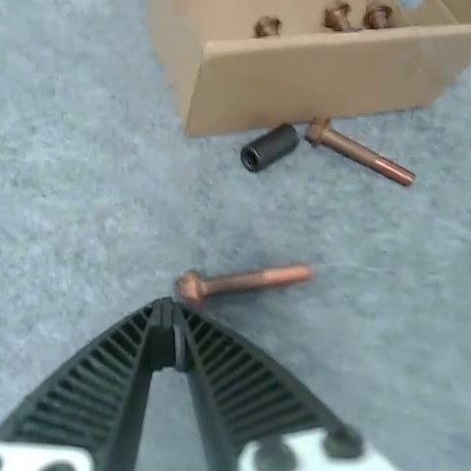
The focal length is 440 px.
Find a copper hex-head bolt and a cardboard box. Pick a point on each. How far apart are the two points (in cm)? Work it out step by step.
Copper hex-head bolt: at (376, 15), depth: about 33.8 cm
Cardboard box: at (235, 80), depth: about 24.0 cm
Offset in the image plane: about 14.2 cm
Depth offset = 33.8 - 24.0 = 9.8 cm
Straight-line distance = sqrt(offset in the image plane^2 + depth offset^2) = sqrt(14.2^2 + 9.8^2) = 17.3 cm
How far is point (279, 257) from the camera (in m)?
0.249
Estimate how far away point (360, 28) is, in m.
0.340
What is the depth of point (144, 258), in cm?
23.5
